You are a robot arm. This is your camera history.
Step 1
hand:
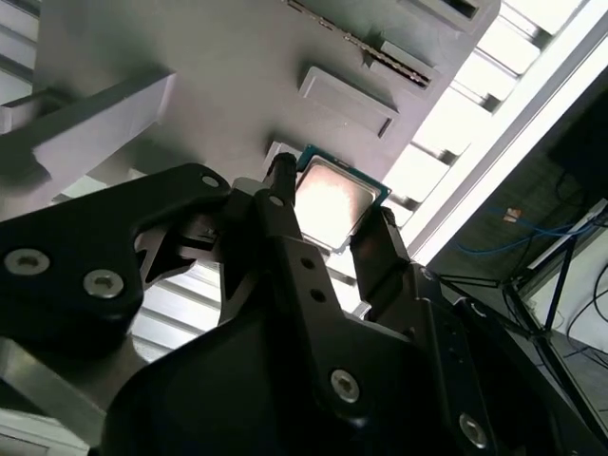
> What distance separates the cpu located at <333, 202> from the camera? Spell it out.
Fifteen centimetres
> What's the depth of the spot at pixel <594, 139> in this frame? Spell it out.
One hundred five centimetres
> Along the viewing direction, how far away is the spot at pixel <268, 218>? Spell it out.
Ten centimetres
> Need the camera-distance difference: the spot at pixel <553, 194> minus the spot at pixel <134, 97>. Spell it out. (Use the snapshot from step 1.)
Ninety-nine centimetres
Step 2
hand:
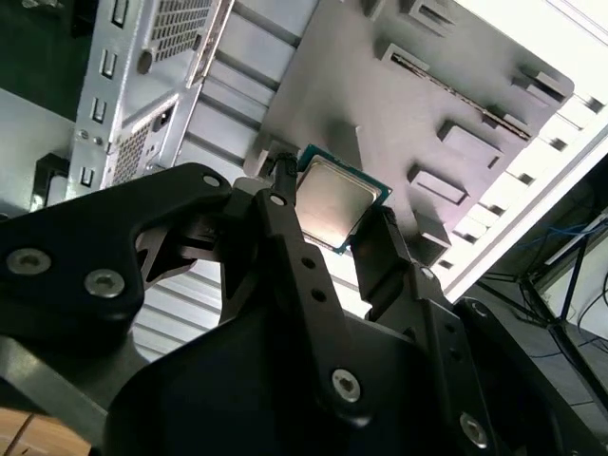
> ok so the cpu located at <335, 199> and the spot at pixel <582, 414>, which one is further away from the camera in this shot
The spot at pixel <582, 414>
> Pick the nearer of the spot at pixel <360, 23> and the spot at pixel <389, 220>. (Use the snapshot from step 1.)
The spot at pixel <389, 220>
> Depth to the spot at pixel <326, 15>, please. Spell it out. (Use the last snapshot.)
Twenty-nine centimetres
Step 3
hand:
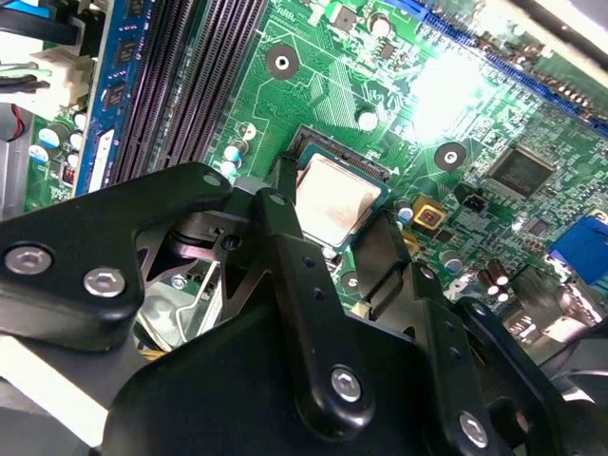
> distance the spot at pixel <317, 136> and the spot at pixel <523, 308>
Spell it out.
Thirteen centimetres
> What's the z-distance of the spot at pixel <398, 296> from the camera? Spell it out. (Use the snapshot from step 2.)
Twelve centimetres
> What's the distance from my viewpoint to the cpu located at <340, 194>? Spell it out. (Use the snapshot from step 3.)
Fifteen centimetres
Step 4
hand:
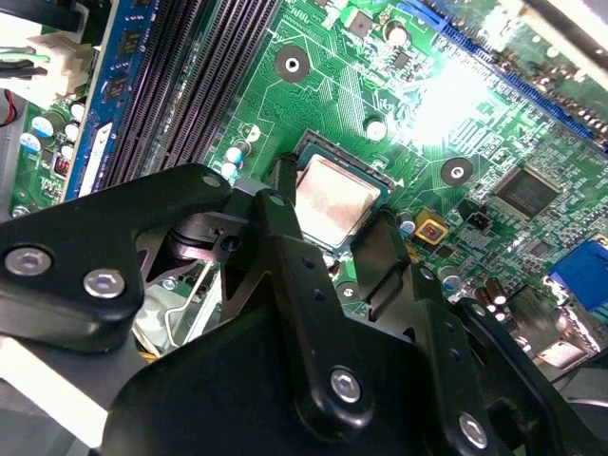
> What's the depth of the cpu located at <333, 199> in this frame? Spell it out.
Fifteen centimetres
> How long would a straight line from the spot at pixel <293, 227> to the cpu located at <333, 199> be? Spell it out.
Five centimetres
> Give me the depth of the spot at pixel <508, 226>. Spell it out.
Sixteen centimetres
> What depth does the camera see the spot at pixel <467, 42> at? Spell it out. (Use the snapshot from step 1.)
Twenty centimetres
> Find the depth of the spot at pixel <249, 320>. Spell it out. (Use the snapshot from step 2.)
Seven centimetres
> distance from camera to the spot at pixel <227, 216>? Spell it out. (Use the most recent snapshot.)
Eleven centimetres
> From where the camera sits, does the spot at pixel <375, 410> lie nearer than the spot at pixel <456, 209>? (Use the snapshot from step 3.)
Yep
